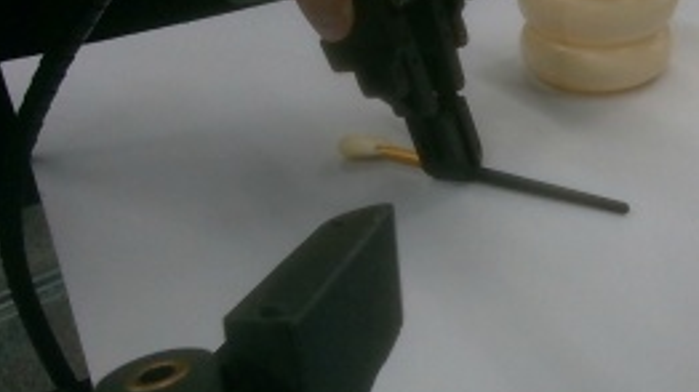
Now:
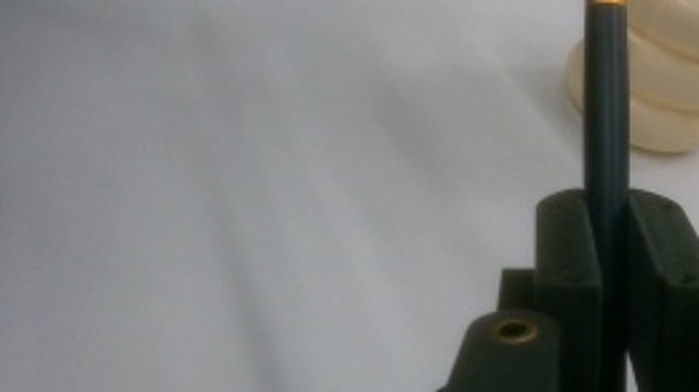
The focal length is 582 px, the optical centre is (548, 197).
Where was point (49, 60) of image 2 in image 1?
[98, 195]
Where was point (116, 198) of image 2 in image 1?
[178, 274]
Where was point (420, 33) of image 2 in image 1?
hidden
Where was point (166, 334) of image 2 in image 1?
hidden
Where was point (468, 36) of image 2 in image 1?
hidden
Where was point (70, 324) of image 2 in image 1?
hidden
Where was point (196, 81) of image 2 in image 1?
[214, 172]
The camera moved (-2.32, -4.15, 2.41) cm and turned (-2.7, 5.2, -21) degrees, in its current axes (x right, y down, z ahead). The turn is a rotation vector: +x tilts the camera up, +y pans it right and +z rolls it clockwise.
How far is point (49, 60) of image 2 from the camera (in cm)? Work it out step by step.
Match in image 1: (98, 195)
Lens distortion: small
Without the rotation = (98, 195) rotated by (2.7, -5.2, 21) degrees = (43, -19)
Parallax in y = -19 - 60 = -79 px
Pixels from centre = -19 - 197 = -216 px
Depth = (focal length · move down - pixels from centre · move ahead) / parallax = (582 · (-4.15) - (-216) · 2.41) / (-79) = (-2415.3 - (-520.56)) / (-79) = -1894.74 / (-79) = 24.0 cm
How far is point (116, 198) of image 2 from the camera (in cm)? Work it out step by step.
Match in image 1: (178, 274)
Lens distortion: small
Without the rotation = (178, 274) rotated by (2.7, -5.2, 21) degrees = (102, 94)
Parallax in y = 94 - 198 = -104 px
Pixels from centre = 94 - 197 = -103 px
Depth = (focal length · move down - pixels from centre · move ahead) / parallax = (582 · (-4.15) - (-103) · 2.41) / (-104) = (-2415.3 - (-248.23)) / (-104) = -2167.07 / (-104) = 20.8 cm
